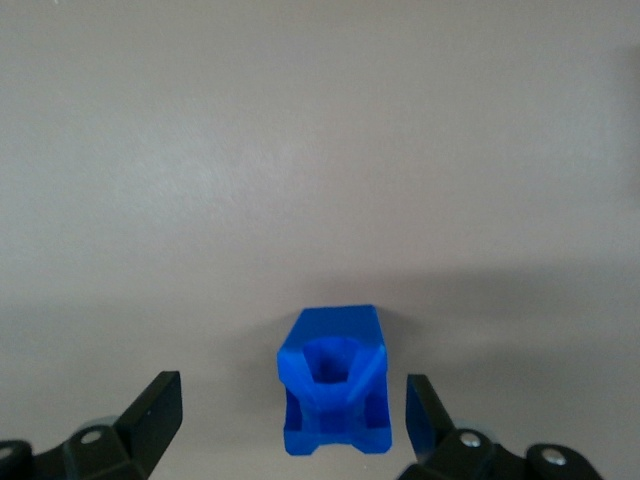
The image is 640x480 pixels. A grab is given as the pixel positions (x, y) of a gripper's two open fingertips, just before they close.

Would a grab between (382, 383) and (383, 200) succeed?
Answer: No

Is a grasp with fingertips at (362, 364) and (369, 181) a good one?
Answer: No

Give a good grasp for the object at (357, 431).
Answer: [[263, 383], [409, 367]]

